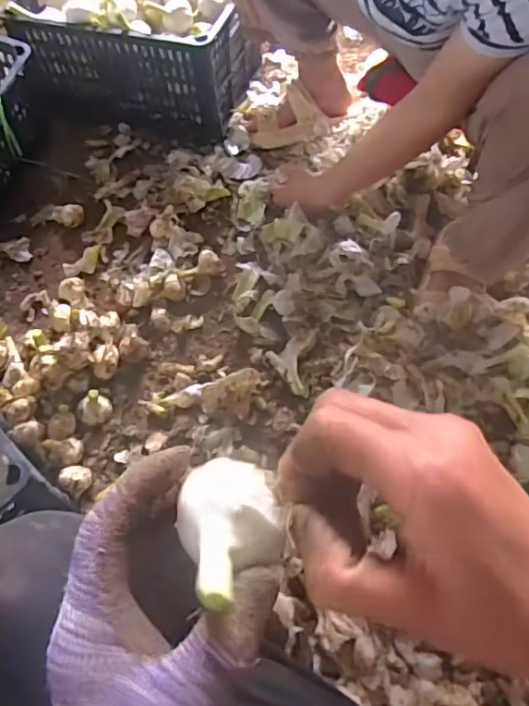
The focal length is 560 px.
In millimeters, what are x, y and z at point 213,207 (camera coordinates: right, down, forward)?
(-98, -280, 1053)

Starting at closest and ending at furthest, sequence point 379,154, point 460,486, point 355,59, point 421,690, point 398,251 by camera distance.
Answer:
point 460,486 < point 421,690 < point 379,154 < point 398,251 < point 355,59

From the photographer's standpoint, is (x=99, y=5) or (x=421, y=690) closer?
(x=421, y=690)

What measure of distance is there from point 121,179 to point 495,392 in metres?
0.764

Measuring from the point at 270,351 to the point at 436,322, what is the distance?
255mm

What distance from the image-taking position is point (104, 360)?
867 millimetres

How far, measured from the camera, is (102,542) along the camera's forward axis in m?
0.236

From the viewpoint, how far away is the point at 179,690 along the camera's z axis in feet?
0.724

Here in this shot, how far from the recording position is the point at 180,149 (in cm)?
110.4

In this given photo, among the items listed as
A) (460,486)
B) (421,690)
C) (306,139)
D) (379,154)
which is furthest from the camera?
(306,139)

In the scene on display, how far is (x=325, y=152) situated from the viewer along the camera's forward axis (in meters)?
1.018

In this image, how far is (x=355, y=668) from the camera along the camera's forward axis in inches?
27.92

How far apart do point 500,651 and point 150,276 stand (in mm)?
807

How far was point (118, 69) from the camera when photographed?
3.381 ft

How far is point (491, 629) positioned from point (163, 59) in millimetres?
1031

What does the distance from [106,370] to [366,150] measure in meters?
0.525

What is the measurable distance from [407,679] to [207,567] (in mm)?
622

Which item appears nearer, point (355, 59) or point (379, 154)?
point (379, 154)

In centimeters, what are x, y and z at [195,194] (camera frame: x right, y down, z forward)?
(-12.9, -29.7, 102.0)

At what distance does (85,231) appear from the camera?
1024 millimetres

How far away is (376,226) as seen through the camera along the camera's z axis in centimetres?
94.6

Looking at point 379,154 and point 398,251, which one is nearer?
point 379,154

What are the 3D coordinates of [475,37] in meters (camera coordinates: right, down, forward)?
(0.223, -0.333, 0.578)
